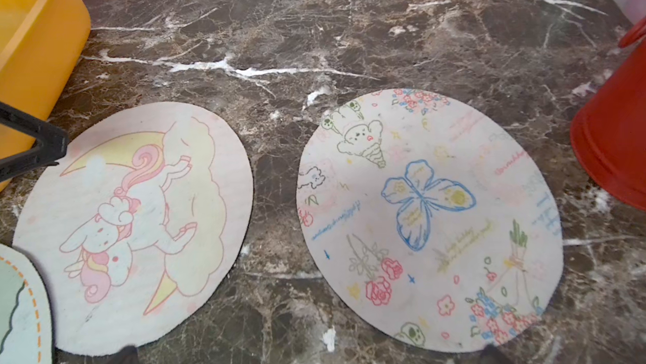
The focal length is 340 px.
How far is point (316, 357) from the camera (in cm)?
20.0
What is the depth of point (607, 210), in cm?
23.1
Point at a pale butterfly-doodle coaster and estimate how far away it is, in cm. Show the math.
Position in the image: (429, 216)
Opposite edges: (365, 319), (493, 121)
Apparent size = √((493 - 365)² + (319 - 121)²) = 236 px
True size ≈ 17.0 cm
Distance = focal length × true size / apparent size = 340 × 17.0 / 236 = 24.5 cm
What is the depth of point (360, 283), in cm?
21.7
